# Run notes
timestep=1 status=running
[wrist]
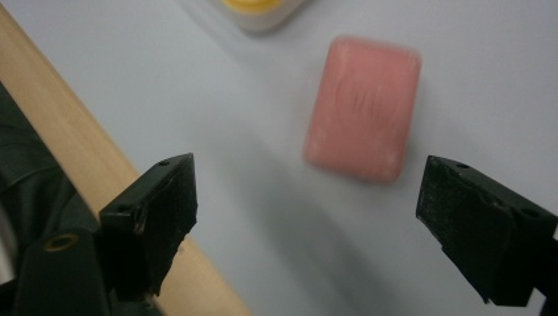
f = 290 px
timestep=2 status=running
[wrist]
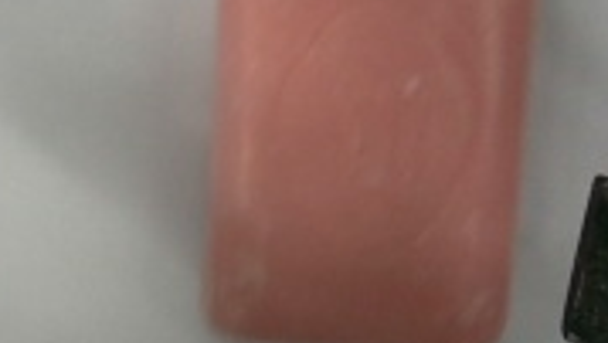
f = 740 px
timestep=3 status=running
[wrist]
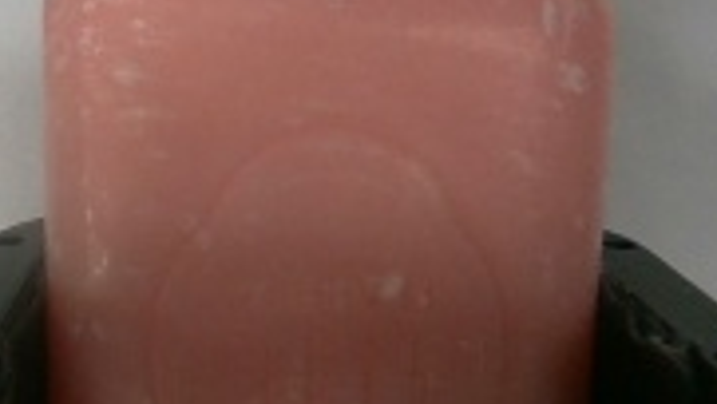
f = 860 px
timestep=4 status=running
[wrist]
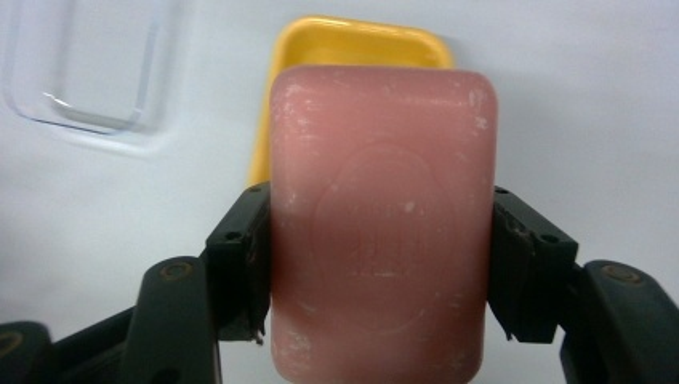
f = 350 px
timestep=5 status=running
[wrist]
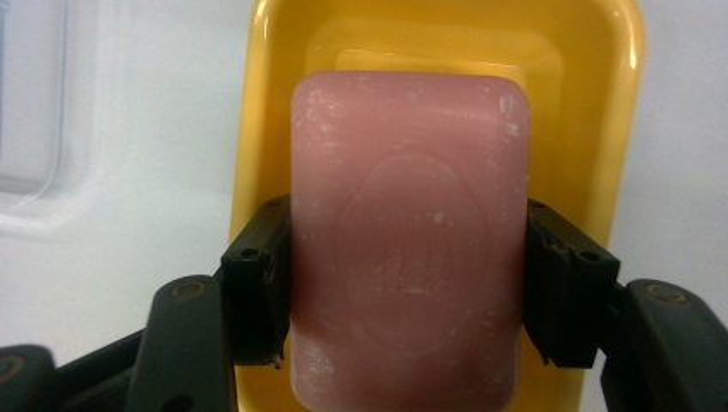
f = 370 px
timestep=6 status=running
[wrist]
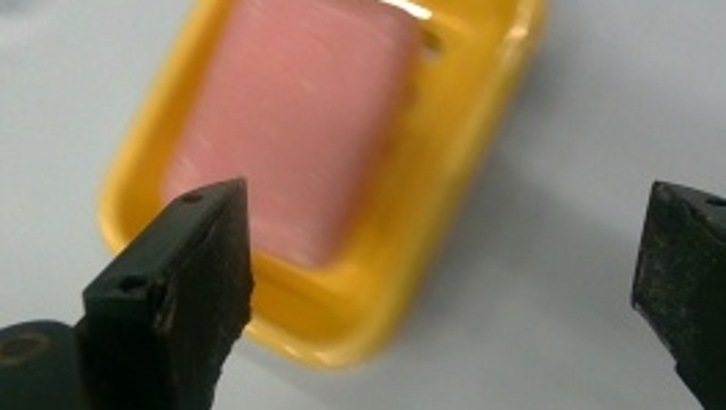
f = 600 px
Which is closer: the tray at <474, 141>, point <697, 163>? tray at <474, 141>
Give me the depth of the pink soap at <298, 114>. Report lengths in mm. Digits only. 161
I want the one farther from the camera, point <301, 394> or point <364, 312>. point <301, 394>
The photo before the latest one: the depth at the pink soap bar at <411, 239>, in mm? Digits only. 68
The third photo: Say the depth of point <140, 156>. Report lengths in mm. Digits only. 65
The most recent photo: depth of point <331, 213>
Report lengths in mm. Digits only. 158
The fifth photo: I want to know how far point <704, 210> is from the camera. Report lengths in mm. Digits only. 119
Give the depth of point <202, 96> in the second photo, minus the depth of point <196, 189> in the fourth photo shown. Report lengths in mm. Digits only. -79
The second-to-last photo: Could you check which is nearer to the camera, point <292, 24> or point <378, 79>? point <378, 79>
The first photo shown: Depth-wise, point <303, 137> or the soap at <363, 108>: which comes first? soap at <363, 108>
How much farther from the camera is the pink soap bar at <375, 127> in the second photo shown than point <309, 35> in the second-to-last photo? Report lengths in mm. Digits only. 21
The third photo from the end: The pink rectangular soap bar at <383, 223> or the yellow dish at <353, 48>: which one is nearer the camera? pink rectangular soap bar
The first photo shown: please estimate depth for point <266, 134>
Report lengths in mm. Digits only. 184
